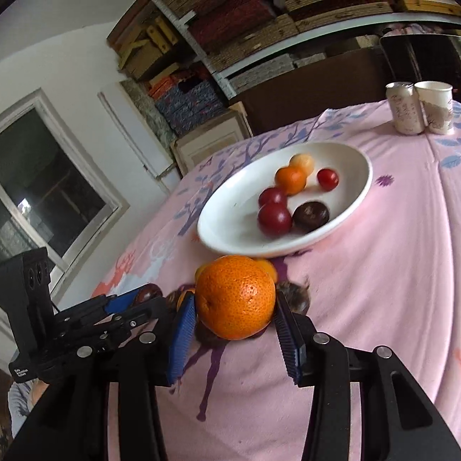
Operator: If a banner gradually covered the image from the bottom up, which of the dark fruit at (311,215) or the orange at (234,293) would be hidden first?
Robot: The orange.
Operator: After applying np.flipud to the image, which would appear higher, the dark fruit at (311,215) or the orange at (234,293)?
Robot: The orange.
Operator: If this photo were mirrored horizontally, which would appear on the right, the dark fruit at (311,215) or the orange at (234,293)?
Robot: The orange.
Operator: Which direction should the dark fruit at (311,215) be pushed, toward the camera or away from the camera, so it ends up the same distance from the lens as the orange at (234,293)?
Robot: Toward the camera.
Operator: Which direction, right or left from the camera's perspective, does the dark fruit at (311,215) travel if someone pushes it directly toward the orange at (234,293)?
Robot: Left.
